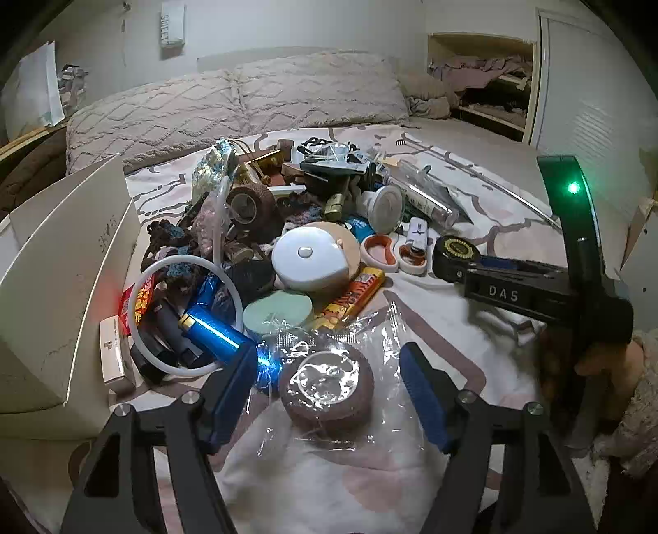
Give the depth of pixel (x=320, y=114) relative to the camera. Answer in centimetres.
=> Maybe 67.8 centimetres.
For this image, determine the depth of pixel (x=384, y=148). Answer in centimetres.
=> Around 47.7 centimetres.
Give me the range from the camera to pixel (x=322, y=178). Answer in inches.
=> Maybe 8.9 inches.
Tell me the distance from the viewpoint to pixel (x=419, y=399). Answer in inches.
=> 3.2 inches from the camera.
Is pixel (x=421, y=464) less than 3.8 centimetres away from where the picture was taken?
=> No.
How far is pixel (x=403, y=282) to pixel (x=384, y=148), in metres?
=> I get 0.416 metres.
